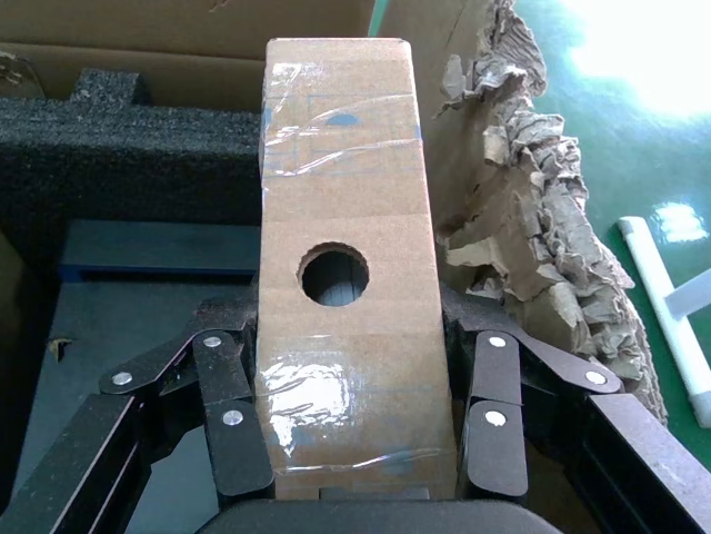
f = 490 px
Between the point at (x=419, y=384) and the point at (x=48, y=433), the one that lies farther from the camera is the point at (x=48, y=433).
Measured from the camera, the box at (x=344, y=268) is 14 centimetres away.
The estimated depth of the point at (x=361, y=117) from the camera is 15 centimetres.
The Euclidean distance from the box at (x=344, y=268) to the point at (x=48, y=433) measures 28 centimetres.
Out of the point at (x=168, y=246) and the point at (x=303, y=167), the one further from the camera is the point at (x=168, y=246).
